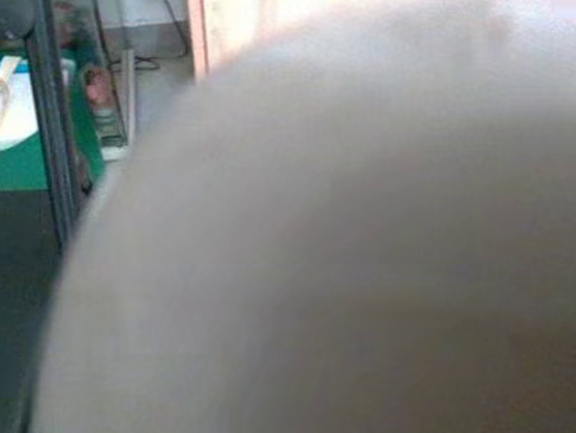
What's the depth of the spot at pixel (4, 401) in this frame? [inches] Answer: About 14.0 in.
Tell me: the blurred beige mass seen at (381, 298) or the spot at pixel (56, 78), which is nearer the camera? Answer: The blurred beige mass seen at (381, 298).
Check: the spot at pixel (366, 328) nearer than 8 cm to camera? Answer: No.
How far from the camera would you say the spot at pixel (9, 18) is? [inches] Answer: Maybe 13.2 in.
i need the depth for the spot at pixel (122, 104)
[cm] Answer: Approximately 119.2 cm.
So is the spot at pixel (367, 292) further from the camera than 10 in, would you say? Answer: No.
